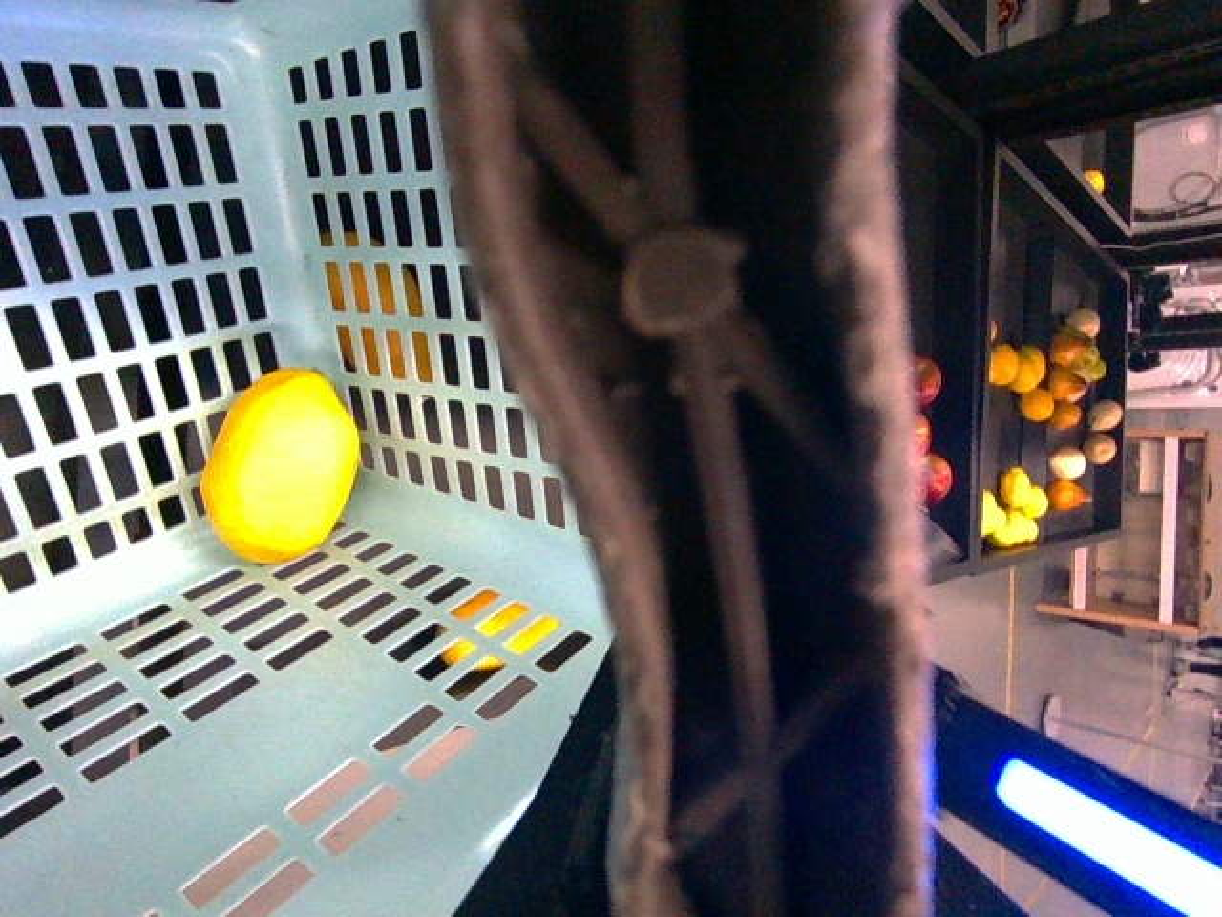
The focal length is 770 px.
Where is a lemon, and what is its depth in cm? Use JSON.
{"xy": [279, 465], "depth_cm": 29.8}
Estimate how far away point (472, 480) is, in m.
0.316
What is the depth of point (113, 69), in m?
0.259
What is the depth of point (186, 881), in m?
0.192
